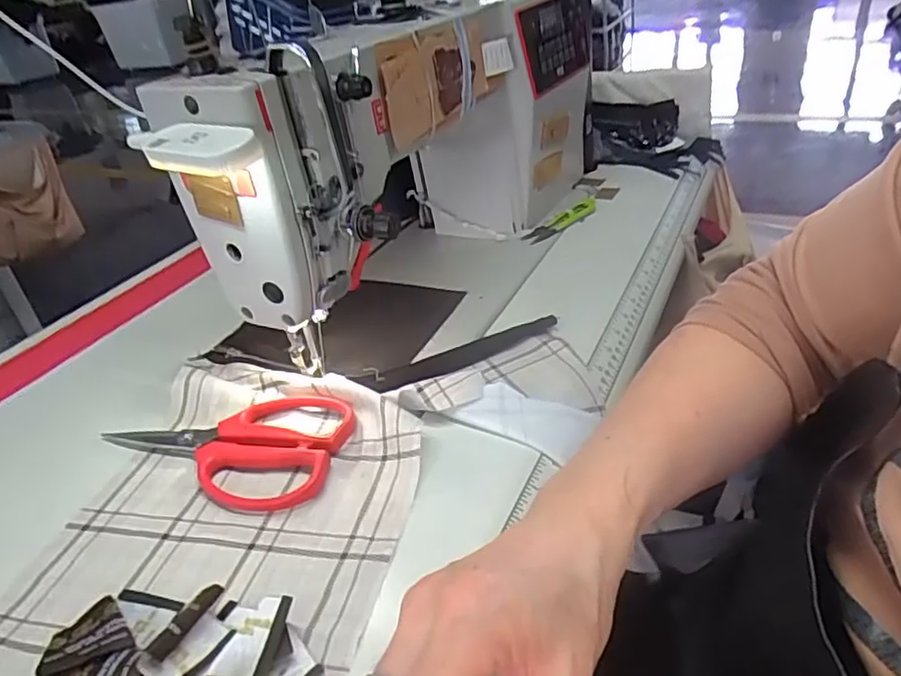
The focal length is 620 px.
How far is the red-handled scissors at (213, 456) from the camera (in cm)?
42.0
